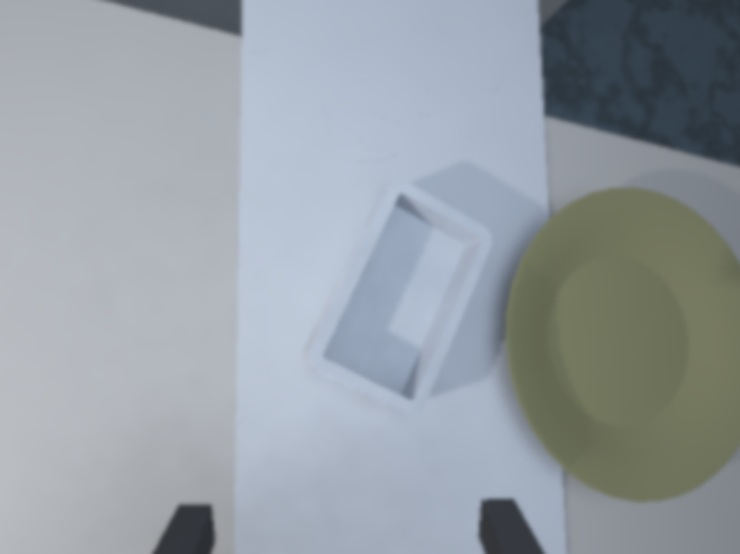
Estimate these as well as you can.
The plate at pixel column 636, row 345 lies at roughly 35.2 centimeters from the camera.
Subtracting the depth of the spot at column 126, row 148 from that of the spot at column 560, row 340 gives 6.0 centimeters.
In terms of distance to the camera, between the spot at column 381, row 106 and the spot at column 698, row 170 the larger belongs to the spot at column 698, row 170.
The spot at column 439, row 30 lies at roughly 34.3 centimeters from the camera.
